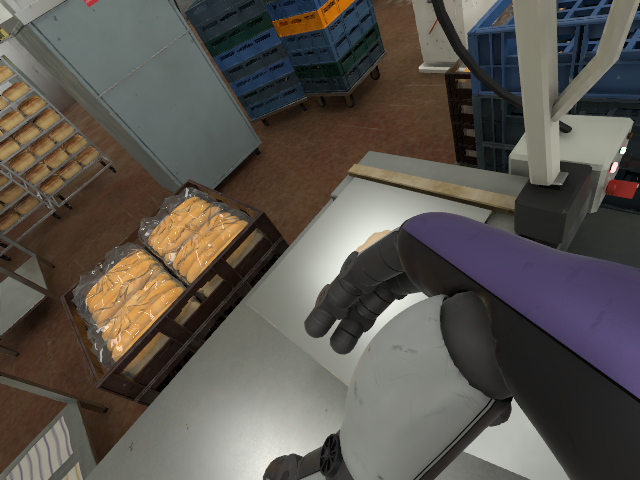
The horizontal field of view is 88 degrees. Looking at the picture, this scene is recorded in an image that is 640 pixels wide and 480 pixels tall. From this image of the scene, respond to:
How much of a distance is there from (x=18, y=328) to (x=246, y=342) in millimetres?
3428

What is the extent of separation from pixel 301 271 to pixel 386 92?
2.847 metres

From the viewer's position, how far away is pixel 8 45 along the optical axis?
8809 mm

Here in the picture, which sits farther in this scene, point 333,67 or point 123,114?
point 333,67

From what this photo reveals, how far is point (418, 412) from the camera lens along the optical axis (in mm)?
118

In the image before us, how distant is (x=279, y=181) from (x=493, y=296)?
275.7 centimetres

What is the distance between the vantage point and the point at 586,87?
325 millimetres

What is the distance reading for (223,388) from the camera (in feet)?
2.356

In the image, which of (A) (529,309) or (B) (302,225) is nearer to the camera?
(A) (529,309)

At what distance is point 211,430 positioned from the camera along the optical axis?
668mm

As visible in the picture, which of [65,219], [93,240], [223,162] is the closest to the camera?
[223,162]

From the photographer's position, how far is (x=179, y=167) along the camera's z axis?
2.687 m

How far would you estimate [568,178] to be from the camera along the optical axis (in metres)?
0.428

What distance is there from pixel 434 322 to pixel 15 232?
6.312 meters

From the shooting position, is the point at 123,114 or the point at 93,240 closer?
the point at 123,114

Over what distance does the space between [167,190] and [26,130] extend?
190.7cm

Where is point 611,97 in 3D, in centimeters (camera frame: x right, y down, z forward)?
(47.9, -23.4, 54.8)

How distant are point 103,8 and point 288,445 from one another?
266.5 centimetres

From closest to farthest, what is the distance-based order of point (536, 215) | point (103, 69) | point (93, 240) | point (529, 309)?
point (529, 309) → point (536, 215) → point (103, 69) → point (93, 240)

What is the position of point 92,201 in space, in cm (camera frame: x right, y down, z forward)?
(-290.4, -49.1, 425.3)

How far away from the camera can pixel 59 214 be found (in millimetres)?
4441

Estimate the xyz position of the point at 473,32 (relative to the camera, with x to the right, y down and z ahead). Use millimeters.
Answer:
(282, -381, 611)

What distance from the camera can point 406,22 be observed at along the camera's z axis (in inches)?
150.24
